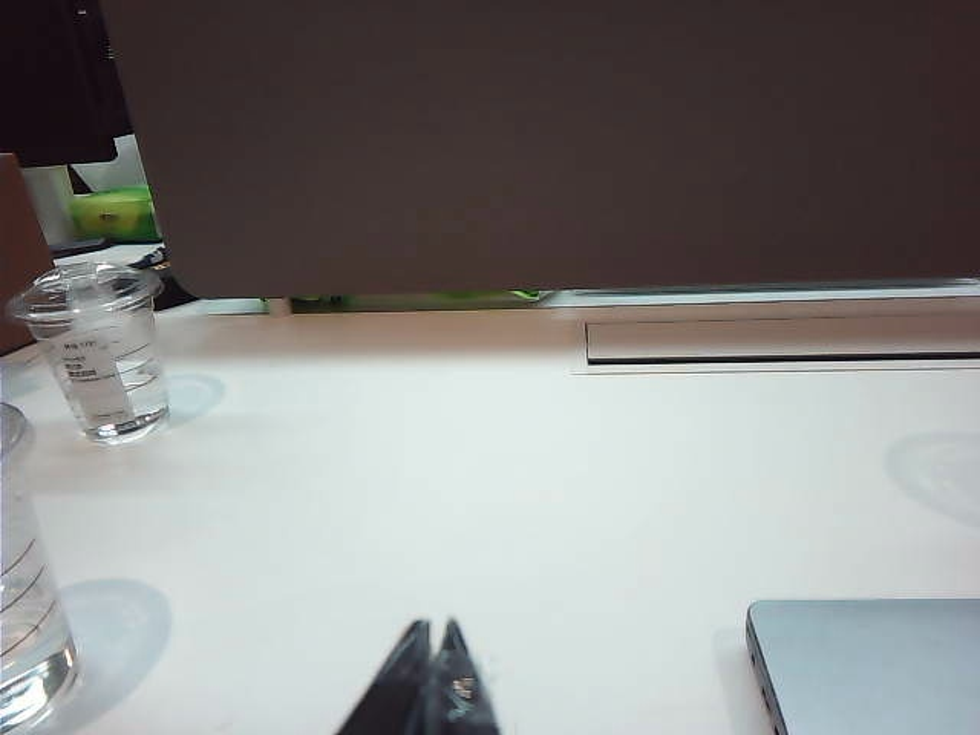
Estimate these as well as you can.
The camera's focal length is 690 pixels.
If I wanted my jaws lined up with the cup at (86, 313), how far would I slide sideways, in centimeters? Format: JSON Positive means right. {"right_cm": -26.0}
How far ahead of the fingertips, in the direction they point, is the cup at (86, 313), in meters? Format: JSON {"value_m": 0.341}
